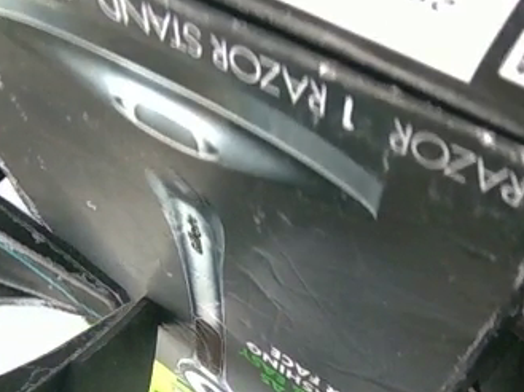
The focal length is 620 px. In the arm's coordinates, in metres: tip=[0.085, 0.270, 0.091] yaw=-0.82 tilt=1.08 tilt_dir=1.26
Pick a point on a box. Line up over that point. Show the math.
Box: pixel (311, 86)
Spot straight below the gripper: (313, 314)
Error right in the picture ~ 0.059 m
Error up in the picture ~ 0.034 m
Picture right, in the arm's axes = (cos(yaw), sin(yaw)) = (cos(-0.82), sin(-0.82)) = (0.682, -0.731)
Picture up, in the arm's axes = (-sin(yaw), cos(yaw)) = (0.731, 0.682)
Move = error right * picture right + error up * picture up = 0.059 * (0.682, -0.731) + 0.034 * (0.731, 0.682) = (0.065, -0.020) m
Target = tip + move = (0.085, 0.270) + (0.065, -0.020) = (0.150, 0.250) m
Distance to move = sqrt(0.065**2 + (-0.020)**2) = 0.068 m
Lined up before moving (within 0.02 m)? 0.068 >= 0.02, so no
